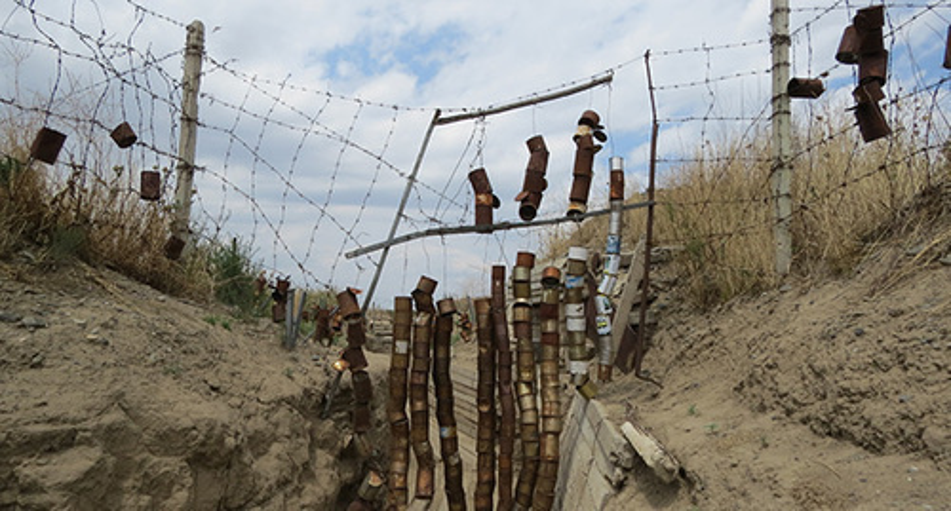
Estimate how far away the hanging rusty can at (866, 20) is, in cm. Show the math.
Opposite edges: (852, 18), (885, 18)
Actual span: about 17.9 cm
Span in pixels = 885 - 852 = 33 px
Focal length: about 690 px
Depth = focal length * actual span / span in pixels = 690 * 17.9 / 33 = 374.3 cm
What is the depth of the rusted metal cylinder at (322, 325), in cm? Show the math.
Opposite edges: (322, 307), (321, 344)
Actual span: about 32.0 cm
Span in pixels = sqrt((322 - 321)^2 + (344 - 307)^2) = 37 px
Depth = focal length * actual span / span in pixels = 690 * 32.0 / 37 = 596.8 cm
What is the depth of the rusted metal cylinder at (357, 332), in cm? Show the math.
Opposite edges: (355, 314), (356, 347)
Actual span: about 20.7 cm
Span in pixels = sqrt((356 - 355)^2 + (347 - 314)^2) = 33 px
Depth = focal length * actual span / span in pixels = 690 * 20.7 / 33 = 432.8 cm
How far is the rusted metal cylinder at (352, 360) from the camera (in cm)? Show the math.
Opposite edges: (341, 358), (366, 359)
Actual span: about 16.3 cm
Span in pixels = sqrt((366 - 341)^2 + (359 - 358)^2) = 25 px
Depth = focal length * actual span / span in pixels = 690 * 16.3 / 25 = 449.9 cm
